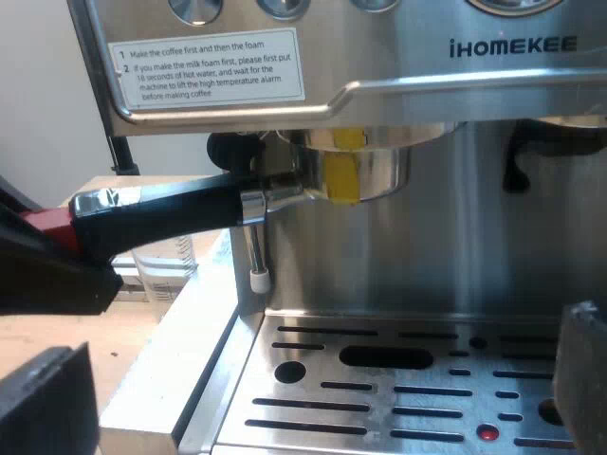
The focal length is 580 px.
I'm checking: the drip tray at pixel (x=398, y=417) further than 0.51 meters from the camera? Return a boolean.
false
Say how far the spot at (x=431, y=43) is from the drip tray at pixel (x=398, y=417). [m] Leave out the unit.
0.199
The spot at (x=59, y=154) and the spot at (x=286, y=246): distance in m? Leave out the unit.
1.126
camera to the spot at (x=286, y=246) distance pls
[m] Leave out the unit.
0.376
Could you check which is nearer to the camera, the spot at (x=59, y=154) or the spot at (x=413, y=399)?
spot at (x=413, y=399)
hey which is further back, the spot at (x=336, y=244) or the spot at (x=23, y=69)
spot at (x=23, y=69)
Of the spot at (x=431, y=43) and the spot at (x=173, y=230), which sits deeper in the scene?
spot at (x=173, y=230)
